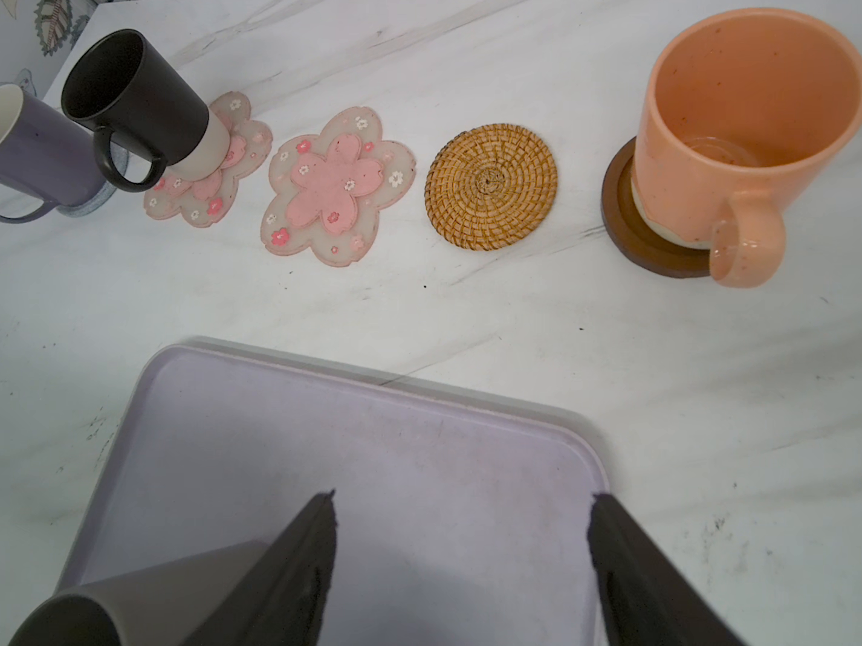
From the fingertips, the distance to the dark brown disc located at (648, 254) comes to 227 millimetres.
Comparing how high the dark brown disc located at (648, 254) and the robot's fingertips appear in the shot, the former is higher.
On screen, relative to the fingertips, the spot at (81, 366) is higher.
